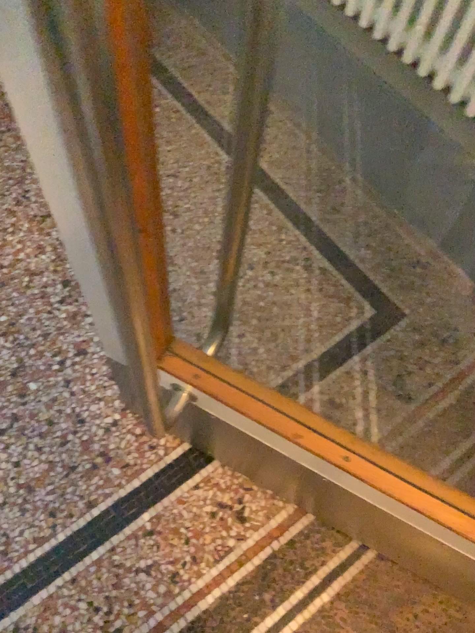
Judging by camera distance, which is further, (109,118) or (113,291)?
(113,291)

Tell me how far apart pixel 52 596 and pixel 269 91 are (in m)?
1.42

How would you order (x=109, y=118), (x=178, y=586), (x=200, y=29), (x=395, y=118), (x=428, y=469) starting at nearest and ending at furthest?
(x=109, y=118), (x=178, y=586), (x=428, y=469), (x=395, y=118), (x=200, y=29)

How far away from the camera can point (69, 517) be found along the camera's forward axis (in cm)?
107

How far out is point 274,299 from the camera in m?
1.34

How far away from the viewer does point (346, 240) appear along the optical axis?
4.71 ft

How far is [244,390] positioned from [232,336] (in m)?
0.52

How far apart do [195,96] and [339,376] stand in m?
0.99

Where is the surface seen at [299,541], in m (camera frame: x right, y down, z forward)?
(0.13, 0.47, 1.07)

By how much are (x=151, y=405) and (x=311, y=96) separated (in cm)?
123

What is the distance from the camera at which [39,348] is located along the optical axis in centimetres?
123

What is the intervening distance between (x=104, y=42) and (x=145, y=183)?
0.26m

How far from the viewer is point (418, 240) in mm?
1450

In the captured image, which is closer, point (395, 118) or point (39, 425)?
point (39, 425)

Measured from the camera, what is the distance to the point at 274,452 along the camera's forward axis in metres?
0.87

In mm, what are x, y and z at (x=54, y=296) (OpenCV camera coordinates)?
(-449, -33, 1301)

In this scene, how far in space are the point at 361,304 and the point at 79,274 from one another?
865 mm

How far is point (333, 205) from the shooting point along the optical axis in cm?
149

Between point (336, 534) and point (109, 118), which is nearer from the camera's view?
point (109, 118)

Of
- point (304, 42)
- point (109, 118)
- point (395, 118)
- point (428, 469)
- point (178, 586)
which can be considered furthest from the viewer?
point (304, 42)

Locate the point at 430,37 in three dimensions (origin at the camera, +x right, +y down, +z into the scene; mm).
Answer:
(395, -556, 1073)

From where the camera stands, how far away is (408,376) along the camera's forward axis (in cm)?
126

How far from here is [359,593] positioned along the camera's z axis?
104cm
